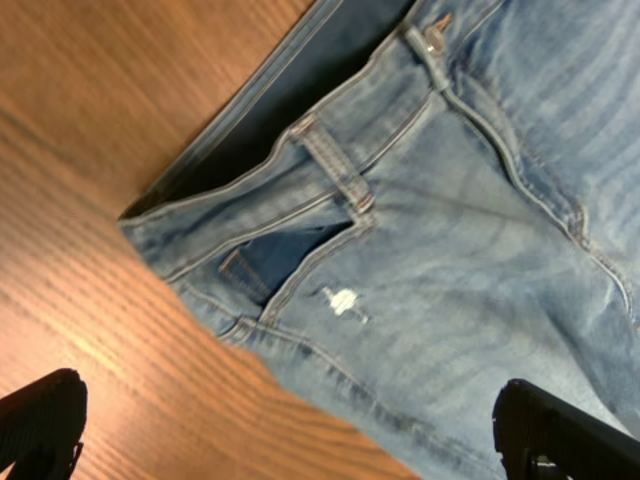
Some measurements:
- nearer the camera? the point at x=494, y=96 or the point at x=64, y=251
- The point at x=64, y=251.
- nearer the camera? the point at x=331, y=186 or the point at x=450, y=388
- The point at x=331, y=186.
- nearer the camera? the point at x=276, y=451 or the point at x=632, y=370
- The point at x=276, y=451.
